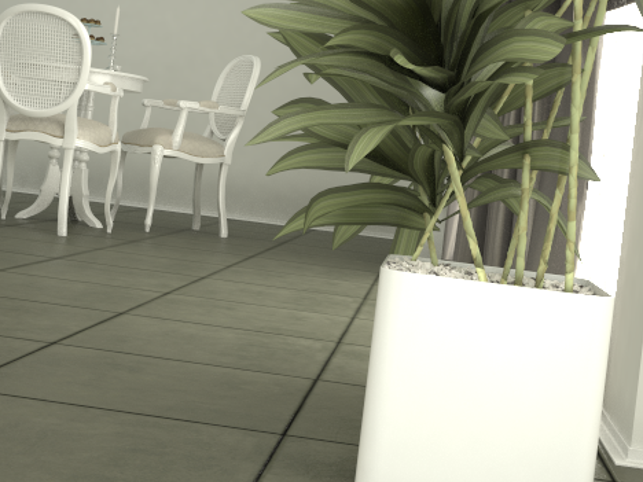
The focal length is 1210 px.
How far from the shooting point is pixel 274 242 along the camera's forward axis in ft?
22.8

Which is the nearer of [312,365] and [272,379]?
[272,379]

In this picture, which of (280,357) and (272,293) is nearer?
(280,357)

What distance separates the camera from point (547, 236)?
1.88 meters

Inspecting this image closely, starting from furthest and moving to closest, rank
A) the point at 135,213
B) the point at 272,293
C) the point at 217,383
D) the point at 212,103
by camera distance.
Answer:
the point at 135,213
the point at 212,103
the point at 272,293
the point at 217,383

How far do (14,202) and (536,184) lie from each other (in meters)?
5.57

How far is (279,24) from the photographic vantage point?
1593 millimetres

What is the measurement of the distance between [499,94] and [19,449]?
0.92m

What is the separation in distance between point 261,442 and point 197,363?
713mm

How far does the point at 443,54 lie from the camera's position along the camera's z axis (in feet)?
5.34

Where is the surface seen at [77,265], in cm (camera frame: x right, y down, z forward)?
(-90, 9, 452)

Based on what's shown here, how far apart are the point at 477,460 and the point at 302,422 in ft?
2.18

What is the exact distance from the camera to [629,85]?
4529mm

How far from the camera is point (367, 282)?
207 inches

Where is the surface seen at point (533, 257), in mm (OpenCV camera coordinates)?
(466, 35, 2676)

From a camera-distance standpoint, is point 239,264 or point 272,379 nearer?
point 272,379

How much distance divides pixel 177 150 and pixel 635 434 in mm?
4592

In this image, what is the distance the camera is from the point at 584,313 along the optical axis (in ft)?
5.53

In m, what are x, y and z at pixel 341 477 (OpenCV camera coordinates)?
(0.03, 0.37, 1.96)

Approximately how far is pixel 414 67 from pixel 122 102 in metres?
7.59

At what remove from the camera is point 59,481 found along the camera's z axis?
1747 mm

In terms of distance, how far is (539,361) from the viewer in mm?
1695

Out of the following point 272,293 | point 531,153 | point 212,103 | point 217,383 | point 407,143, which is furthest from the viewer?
point 212,103
